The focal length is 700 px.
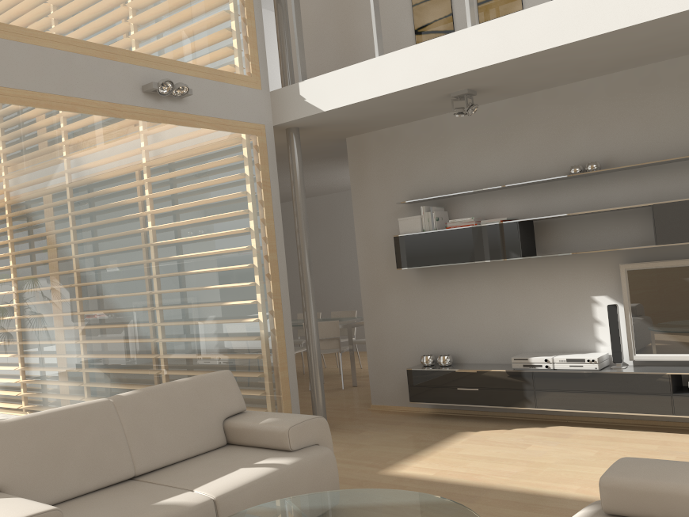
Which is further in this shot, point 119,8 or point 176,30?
point 176,30

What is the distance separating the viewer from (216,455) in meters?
3.96

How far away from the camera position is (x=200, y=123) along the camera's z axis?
17.8 feet

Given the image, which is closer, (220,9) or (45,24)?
(45,24)

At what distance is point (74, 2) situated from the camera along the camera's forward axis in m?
4.66

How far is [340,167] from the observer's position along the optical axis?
8.98m

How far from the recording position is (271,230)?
19.5ft

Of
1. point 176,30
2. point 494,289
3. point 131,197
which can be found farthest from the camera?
point 494,289

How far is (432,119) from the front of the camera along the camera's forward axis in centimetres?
637

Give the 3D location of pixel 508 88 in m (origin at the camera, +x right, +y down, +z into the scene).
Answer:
(1.29, -1.34, 5.54)

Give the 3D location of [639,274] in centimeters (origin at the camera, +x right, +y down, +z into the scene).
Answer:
(220, 12, 525)

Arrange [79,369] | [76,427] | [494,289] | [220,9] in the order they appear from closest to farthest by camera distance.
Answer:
[76,427], [79,369], [220,9], [494,289]

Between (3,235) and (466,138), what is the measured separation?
3806mm

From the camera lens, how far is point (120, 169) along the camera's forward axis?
190 inches

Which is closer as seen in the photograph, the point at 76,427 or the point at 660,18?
the point at 76,427

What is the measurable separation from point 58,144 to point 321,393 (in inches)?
120

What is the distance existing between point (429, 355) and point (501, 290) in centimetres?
89

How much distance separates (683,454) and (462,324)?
2.17 metres

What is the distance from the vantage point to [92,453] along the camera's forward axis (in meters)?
3.50

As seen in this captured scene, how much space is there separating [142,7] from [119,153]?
114 cm

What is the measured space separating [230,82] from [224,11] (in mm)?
591

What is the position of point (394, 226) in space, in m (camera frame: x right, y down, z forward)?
(0.48, -0.30, 6.68)

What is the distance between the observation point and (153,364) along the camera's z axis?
4.91 m
